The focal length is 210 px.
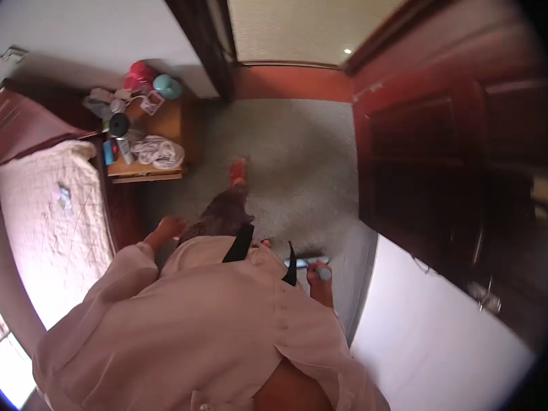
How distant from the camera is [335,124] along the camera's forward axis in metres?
1.240

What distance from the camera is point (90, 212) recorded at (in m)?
0.750

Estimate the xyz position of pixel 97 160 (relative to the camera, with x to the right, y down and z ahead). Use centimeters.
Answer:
(-81.4, -19.7, 70.8)

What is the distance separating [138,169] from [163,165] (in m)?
0.148

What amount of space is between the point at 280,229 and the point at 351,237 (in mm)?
516

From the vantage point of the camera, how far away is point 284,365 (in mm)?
164

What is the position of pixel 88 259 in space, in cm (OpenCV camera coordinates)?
(-101.4, 32.6, 80.1)

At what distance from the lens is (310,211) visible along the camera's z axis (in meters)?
1.349

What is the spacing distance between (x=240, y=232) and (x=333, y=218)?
1.044 m

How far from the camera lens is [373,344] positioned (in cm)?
128.9

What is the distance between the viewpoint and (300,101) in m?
1.188

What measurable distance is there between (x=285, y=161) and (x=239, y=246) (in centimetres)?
96.3

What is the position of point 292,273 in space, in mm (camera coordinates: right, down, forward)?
(36, 132, 392)

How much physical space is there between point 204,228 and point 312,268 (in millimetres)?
351

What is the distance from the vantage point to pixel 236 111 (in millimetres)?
1145

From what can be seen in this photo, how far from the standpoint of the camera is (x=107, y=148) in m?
0.708

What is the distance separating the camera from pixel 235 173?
4.033 ft

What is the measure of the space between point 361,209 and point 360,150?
1.288 ft
